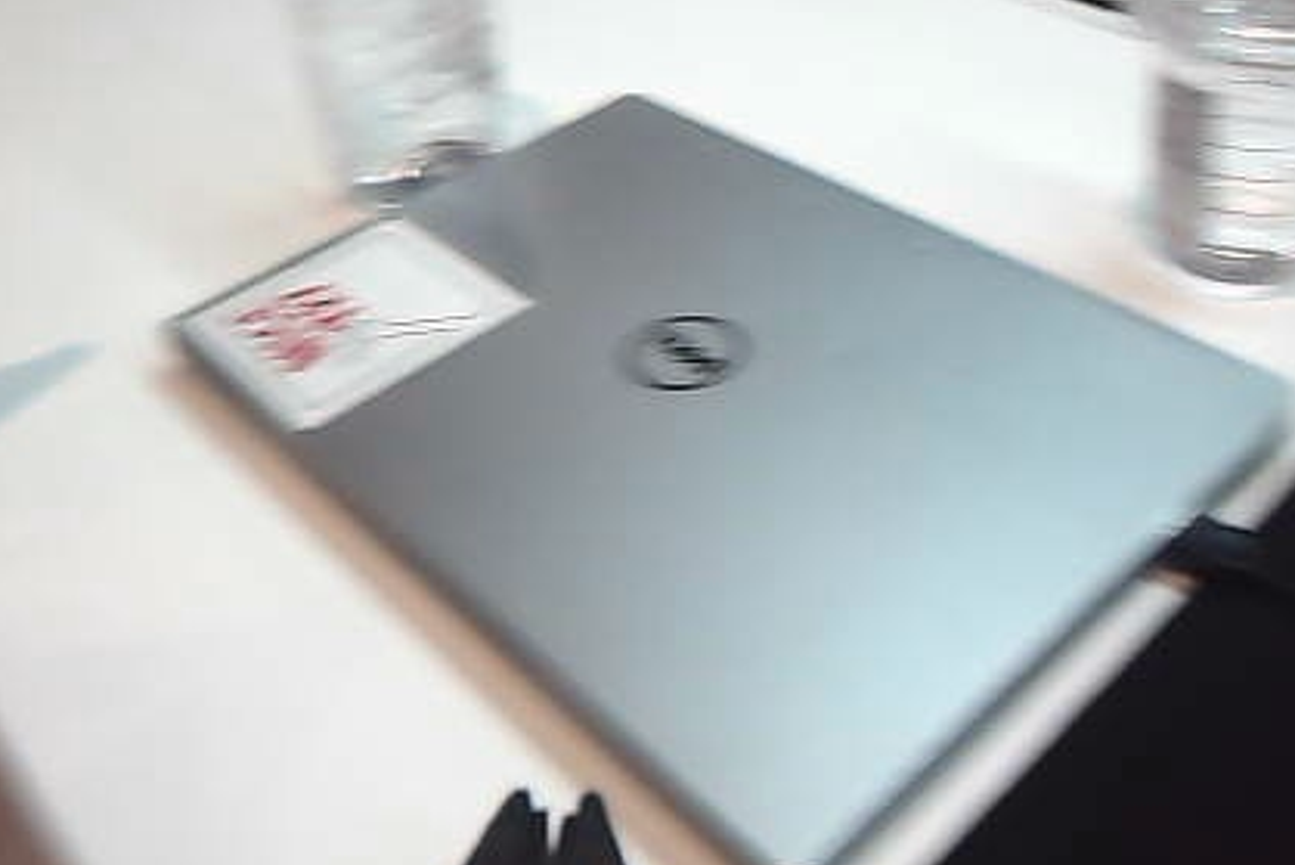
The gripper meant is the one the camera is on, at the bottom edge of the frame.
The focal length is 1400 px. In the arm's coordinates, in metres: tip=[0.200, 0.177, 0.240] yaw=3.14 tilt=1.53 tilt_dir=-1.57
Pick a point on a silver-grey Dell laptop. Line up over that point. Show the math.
Silver-grey Dell laptop: at (776, 463)
Going straight down, the gripper lands: below the picture
Error right in the picture ≈ 0.018 m
Error up in the picture ≈ 0.270 m
Picture right, in the arm's axes = (cos(yaw), sin(yaw)) = (cos(3.14), sin(3.14)) = (-1.000, 0.002)
Picture up, in the arm's axes = (-sin(yaw), cos(yaw)) = (-0.002, -1.000)
Move = error right · picture right + error up · picture up = 0.018 · (-1.000, 0.002) + 0.270 · (-0.002, -1.000) = (-0.019, -0.270) m
Target = tip + move = (0.200, 0.177) + (-0.019, -0.270) = (0.181, -0.093) m
Distance to move = √((-0.019)² + (-0.270)²) = 0.271 m
Lined up already (within 0.02 m)? 0.271 ≥ 0.02, so no
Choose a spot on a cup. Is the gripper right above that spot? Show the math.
Cup: at (1271, 17)
Going straight down, the gripper lands: below the picture
Error right in the picture ≈ 0.180 m
Error up in the picture ≈ 0.372 m
Picture right, in the arm's axes = (cos(yaw), sin(yaw)) = (cos(3.14), sin(3.14)) = (-1.000, 0.002)
Picture up, in the arm's axes = (-sin(yaw), cos(yaw)) = (-0.002, -1.000)
Move = error right · picture right + error up · picture up = 0.180 · (-1.000, 0.002) + 0.372 · (-0.002, -1.000) = (-0.181, -0.372) m
Target = tip + move = (0.200, 0.177) + (-0.181, -0.372) = (0.019, -0.195) m
Distance to move = √((-0.181)² + (-0.372)²) = 0.414 m
Lined up (within 0.02 m)? 0.414 ≥ 0.02, so no
